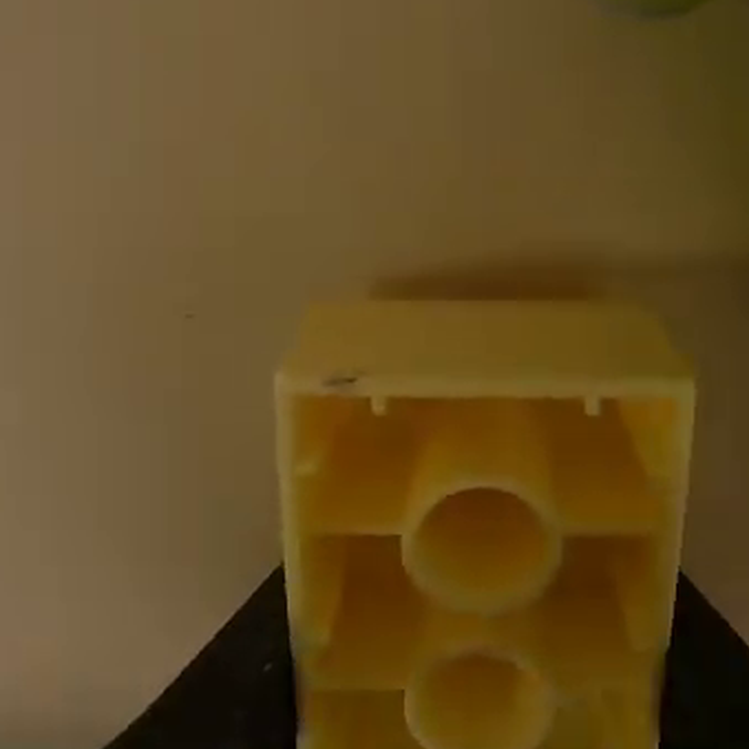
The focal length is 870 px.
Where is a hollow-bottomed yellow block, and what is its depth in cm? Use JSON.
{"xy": [480, 345], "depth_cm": 7.3}
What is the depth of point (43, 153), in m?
0.086
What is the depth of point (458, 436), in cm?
7.1
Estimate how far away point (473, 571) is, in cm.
7.1
